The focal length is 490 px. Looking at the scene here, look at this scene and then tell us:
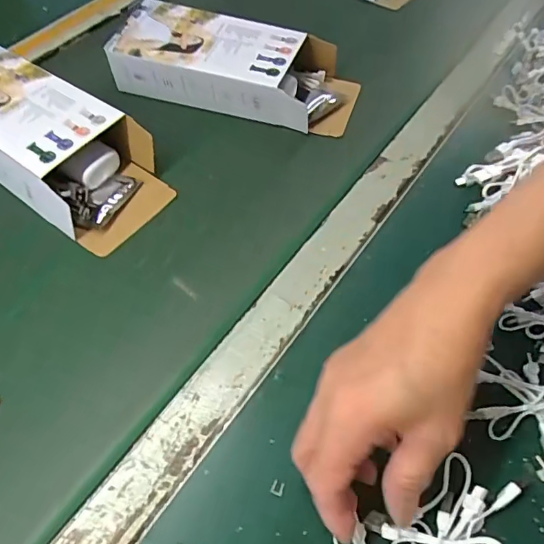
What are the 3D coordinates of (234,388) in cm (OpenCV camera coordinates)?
(-2.7, 8.2, 34.3)

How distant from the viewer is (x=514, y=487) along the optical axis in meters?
0.292

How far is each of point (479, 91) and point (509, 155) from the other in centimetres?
11.1

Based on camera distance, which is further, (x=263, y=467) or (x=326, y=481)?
(x=263, y=467)

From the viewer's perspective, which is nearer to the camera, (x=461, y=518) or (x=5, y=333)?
(x=461, y=518)

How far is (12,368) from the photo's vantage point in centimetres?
41.0

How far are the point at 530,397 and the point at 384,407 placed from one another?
0.157 metres

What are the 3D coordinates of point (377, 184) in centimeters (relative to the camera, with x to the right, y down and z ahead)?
(9.6, -8.0, 44.6)

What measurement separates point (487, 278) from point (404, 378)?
0.063 metres

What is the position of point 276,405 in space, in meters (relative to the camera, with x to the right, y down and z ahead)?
(0.003, 0.091, 0.331)

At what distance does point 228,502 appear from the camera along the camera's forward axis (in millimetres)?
297

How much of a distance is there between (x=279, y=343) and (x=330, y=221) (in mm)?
122

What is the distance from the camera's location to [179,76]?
0.488 meters

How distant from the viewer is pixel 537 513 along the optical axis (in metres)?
0.298

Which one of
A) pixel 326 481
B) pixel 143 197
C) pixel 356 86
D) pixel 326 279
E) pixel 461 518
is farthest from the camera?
pixel 356 86

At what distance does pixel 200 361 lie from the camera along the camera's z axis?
35.6cm

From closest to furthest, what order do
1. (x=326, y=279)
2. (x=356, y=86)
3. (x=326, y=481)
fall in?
(x=326, y=481) < (x=326, y=279) < (x=356, y=86)

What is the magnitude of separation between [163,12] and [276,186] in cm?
24.1

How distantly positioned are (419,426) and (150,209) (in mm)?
305

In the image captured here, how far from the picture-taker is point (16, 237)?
419 millimetres

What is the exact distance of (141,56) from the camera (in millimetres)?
488

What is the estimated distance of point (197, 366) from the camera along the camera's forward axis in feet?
1.159

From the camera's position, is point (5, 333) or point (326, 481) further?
point (5, 333)
